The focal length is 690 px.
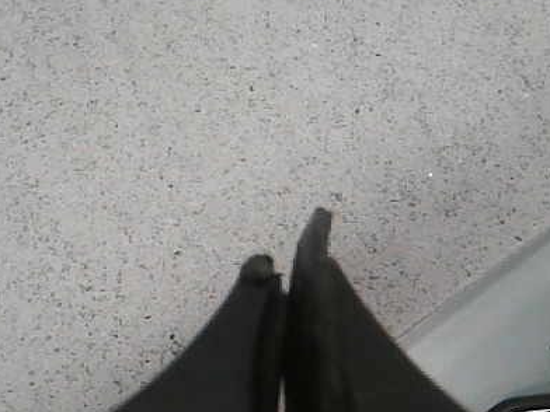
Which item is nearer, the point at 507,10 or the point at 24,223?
the point at 24,223

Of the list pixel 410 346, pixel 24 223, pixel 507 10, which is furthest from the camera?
pixel 507 10

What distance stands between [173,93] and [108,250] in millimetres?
96

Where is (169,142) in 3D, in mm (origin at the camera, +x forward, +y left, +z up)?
(383, 59, 36)

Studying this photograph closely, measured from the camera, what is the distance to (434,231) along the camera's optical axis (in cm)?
36.1

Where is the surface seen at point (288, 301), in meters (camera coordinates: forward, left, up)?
(0.123, -0.002, -0.017)

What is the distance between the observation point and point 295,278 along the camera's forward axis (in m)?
0.12

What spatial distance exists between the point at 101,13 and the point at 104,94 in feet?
0.18

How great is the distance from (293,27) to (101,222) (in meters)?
0.16

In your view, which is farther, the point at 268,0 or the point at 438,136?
the point at 268,0

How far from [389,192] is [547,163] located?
89 millimetres

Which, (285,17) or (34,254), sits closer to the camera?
(34,254)

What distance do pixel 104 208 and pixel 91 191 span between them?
1.2 centimetres

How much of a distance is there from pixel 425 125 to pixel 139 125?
0.527ft

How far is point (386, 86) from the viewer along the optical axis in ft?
1.28

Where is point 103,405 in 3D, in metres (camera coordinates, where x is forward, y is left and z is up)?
(0.340, 0.081, -0.094)

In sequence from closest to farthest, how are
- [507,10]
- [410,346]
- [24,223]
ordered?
[410,346] < [24,223] < [507,10]

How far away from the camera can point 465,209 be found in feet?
1.19

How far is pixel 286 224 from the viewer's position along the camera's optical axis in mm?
365

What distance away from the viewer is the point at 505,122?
37.9 cm

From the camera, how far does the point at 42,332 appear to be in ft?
1.16

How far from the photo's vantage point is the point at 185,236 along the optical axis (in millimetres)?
366

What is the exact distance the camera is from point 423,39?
1.305ft
